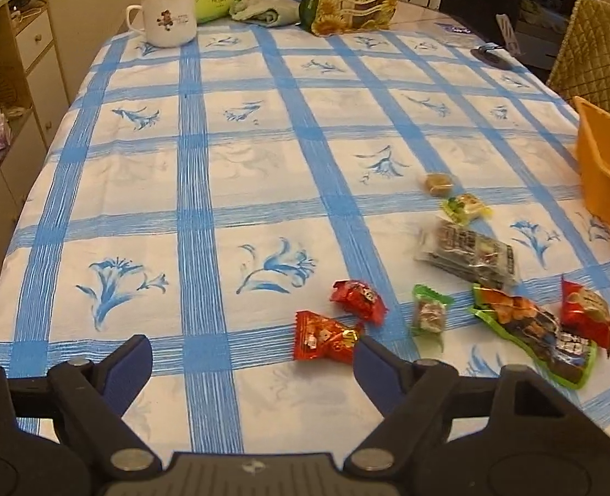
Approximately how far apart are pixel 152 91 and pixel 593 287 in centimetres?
51.4

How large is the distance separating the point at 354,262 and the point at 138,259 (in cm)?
15.5

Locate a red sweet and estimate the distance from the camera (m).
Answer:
[325,337], 0.233 m

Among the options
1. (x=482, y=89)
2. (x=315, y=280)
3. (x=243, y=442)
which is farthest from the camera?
(x=482, y=89)

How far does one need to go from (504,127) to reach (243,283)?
1.334ft

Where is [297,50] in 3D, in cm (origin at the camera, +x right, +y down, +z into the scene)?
(-0.5, -28.7, 55.3)

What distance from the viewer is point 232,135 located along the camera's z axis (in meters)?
0.389

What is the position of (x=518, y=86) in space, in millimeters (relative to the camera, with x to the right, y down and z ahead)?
(369, -266, 590)

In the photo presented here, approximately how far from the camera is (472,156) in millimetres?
414

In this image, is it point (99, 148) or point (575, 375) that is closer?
point (575, 375)

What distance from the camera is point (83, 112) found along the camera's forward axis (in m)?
0.403

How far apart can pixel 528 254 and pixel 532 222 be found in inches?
1.89

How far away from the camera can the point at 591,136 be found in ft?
1.218

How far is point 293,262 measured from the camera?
0.291 m

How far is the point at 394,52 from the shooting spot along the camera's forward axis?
59.6 cm

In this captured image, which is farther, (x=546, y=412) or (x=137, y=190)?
(x=137, y=190)

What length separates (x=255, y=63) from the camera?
510 millimetres

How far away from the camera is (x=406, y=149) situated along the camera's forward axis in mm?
404
